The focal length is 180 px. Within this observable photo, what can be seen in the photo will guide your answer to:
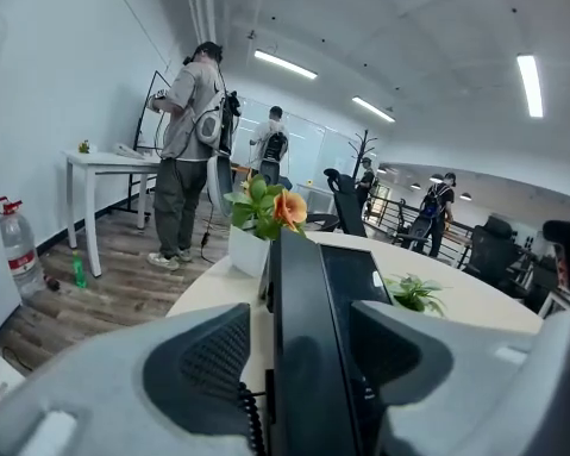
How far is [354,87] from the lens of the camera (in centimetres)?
364.7

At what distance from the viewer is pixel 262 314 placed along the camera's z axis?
8.63 inches

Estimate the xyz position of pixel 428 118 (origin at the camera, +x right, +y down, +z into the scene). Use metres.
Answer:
(3.906, -3.014, 3.515)

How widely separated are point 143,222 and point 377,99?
5667 millimetres

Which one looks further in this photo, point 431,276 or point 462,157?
point 462,157

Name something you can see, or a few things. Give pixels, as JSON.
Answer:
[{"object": "coiled cord", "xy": [252, 422]}]

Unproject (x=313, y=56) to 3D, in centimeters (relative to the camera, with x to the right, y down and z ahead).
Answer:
(52.9, -371.3, 291.1)

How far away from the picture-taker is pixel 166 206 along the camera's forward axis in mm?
1133

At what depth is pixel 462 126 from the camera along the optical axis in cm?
273.7

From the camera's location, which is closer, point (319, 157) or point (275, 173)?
point (275, 173)

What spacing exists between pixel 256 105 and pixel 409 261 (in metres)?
4.58

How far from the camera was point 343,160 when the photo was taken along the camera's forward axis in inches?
189.69

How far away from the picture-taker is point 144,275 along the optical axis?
3.894 ft

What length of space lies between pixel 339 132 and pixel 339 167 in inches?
38.98

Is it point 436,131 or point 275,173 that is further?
point 436,131

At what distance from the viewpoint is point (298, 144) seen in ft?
14.32

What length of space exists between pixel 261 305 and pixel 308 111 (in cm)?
500.8

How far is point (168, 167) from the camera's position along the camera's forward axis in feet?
3.51
